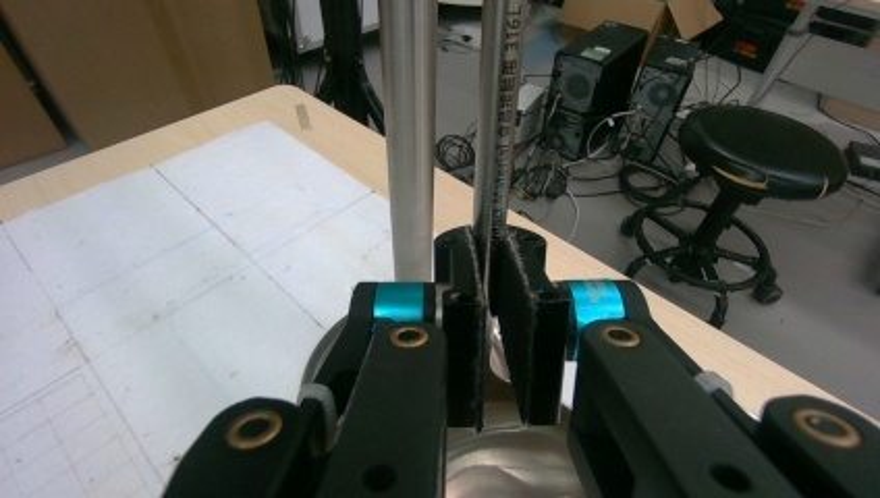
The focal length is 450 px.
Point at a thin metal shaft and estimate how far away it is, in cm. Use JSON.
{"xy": [405, 102], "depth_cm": 14.9}
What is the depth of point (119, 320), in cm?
32.3
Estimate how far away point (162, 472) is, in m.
0.25
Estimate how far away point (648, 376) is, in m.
0.06
